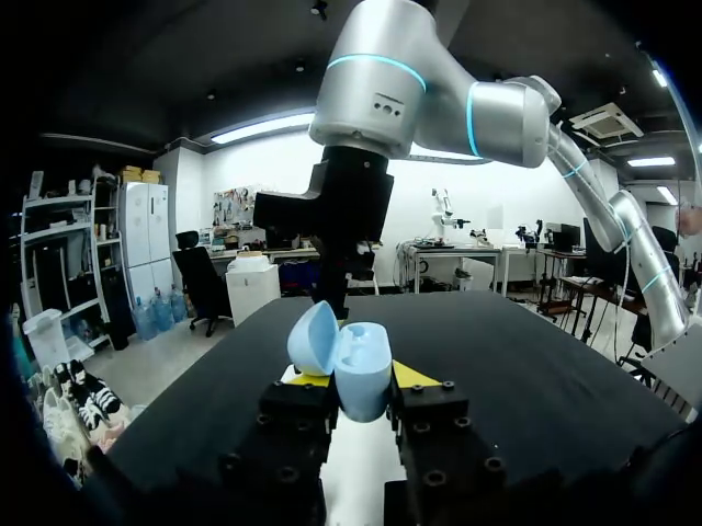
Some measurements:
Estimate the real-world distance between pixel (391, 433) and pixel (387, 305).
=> 1.3 ft
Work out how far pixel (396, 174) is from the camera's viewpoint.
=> 9.4 ft
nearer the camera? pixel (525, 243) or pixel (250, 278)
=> pixel (250, 278)
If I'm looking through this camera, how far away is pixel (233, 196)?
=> 9.7 ft
